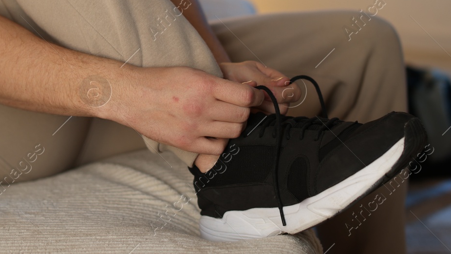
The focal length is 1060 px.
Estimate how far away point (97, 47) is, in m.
1.437
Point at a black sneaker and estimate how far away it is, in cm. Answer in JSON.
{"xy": [300, 170], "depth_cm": 138.8}
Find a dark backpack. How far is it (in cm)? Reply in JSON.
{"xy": [438, 120], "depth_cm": 249.0}
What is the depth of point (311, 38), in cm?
175.6
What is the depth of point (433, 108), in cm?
249.7
